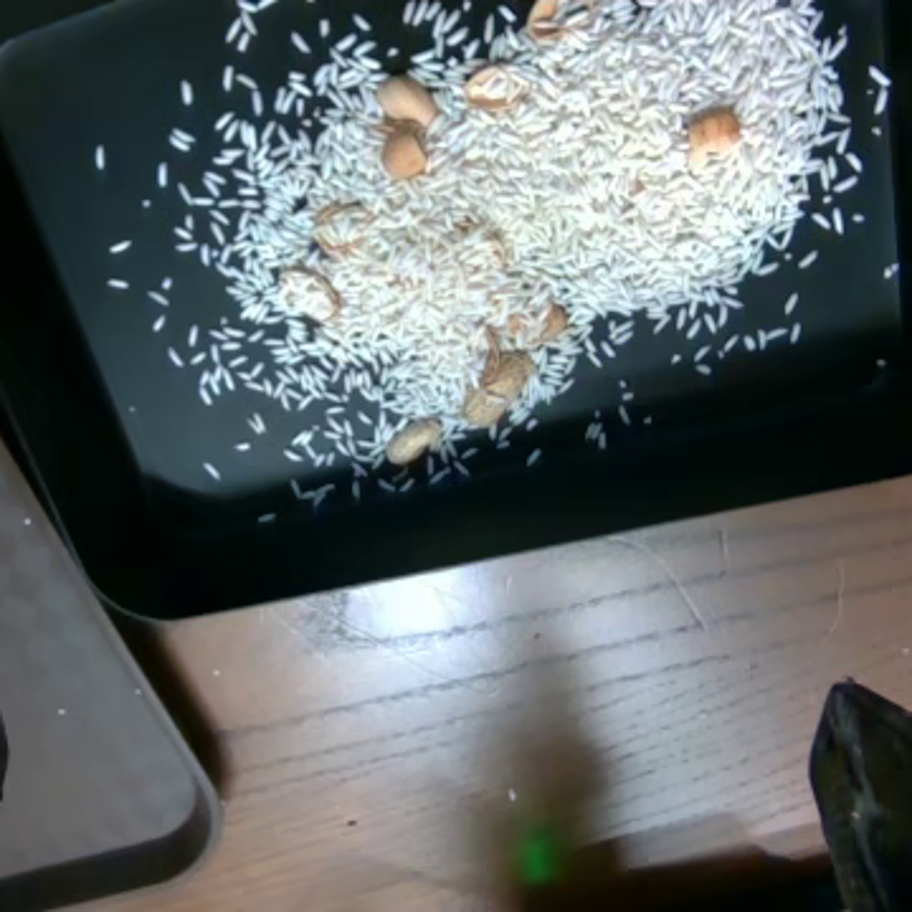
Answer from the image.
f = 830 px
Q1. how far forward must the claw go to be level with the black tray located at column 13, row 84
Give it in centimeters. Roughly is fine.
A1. 19 cm.

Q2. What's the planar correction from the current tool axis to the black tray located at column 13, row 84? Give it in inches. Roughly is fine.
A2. 5 in to the left, 3 in up.

